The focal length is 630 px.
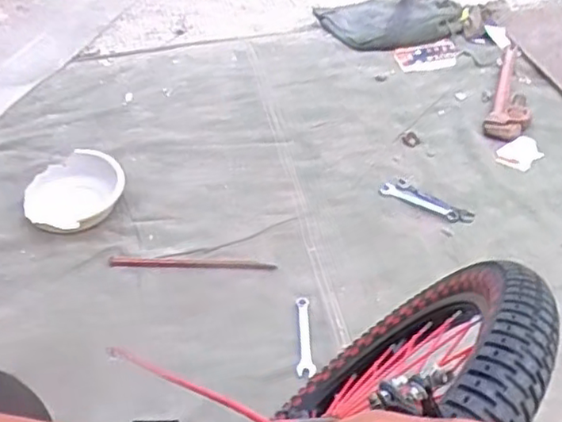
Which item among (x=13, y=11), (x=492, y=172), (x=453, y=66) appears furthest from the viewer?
(x=13, y=11)

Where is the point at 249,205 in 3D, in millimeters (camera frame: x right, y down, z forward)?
(-56, -11, 1132)

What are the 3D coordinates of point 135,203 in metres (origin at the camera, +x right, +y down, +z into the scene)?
(-0.262, -0.014, 1.148)

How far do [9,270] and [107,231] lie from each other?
0.167 meters

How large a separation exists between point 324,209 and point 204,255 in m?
0.225

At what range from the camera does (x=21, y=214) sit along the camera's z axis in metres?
1.141

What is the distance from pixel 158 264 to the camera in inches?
41.13

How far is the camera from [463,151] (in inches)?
47.37

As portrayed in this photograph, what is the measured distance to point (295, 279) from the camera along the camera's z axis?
986mm

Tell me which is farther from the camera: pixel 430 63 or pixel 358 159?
pixel 430 63

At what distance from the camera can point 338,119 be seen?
1.250m

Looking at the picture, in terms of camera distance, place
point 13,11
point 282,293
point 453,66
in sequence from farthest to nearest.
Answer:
point 13,11, point 453,66, point 282,293

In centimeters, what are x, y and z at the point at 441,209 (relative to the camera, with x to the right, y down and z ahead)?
(27.4, -0.2, 107.3)

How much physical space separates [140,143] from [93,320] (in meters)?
0.406

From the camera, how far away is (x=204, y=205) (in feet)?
3.723

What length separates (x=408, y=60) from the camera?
1337 mm

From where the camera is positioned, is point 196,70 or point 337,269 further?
point 196,70

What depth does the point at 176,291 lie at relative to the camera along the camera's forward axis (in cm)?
100.7

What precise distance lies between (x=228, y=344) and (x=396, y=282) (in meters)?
0.270

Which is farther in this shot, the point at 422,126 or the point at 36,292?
the point at 422,126

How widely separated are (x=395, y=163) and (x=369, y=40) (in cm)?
33.8

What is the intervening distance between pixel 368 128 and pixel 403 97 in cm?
11.4

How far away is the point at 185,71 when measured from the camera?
56.74 inches
